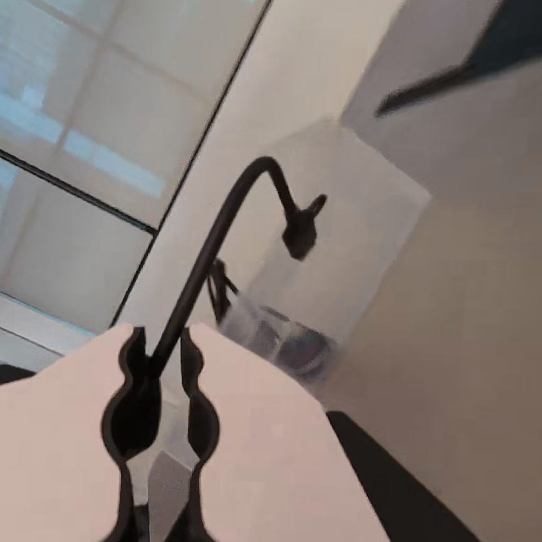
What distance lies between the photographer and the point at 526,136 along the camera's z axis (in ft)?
1.23

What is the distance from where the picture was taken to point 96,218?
2834 mm

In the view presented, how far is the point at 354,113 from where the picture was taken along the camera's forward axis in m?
0.72

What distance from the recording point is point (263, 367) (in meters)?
0.11

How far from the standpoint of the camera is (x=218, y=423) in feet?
0.29

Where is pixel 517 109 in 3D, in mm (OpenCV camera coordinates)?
(154, -98, 400)

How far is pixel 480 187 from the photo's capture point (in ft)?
1.27

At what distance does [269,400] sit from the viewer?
9.8 centimetres

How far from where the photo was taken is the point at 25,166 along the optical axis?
2720mm

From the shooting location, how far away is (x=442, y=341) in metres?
0.33
